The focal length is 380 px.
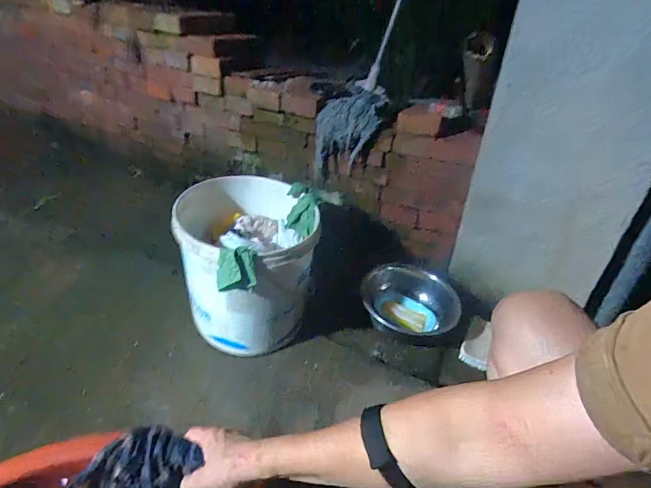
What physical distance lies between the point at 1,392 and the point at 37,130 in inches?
43.08

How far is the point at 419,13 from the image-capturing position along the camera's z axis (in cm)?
80.8

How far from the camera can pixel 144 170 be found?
1.262m

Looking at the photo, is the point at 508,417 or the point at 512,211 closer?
the point at 508,417

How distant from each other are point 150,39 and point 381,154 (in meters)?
0.715

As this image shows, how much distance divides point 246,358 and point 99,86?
0.952 m

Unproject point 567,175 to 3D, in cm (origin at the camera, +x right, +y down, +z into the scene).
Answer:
(46.9, -13.2, 73.0)

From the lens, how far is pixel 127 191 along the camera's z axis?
1.328 meters

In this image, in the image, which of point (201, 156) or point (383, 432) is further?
point (201, 156)

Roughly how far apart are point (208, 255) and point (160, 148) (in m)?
0.725

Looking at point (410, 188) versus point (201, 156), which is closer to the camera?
point (410, 188)

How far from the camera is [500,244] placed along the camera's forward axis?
83.5 centimetres

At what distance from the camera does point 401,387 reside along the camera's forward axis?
71.1 cm

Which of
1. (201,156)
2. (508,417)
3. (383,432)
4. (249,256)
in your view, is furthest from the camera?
(201,156)

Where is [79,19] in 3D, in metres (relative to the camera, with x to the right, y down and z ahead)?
(-0.676, -0.619, 1.038)

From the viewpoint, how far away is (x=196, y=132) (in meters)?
1.108

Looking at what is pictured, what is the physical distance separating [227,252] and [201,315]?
0.619 ft

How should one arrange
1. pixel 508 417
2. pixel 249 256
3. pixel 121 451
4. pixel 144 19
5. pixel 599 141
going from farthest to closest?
pixel 144 19
pixel 599 141
pixel 249 256
pixel 121 451
pixel 508 417

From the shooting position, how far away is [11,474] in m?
0.428

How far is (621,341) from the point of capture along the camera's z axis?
0.781 feet

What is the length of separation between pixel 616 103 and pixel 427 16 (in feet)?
1.400

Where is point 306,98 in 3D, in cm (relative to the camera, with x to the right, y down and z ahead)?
(-4.5, -35.1, 91.0)

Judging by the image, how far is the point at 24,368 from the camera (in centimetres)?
67.9
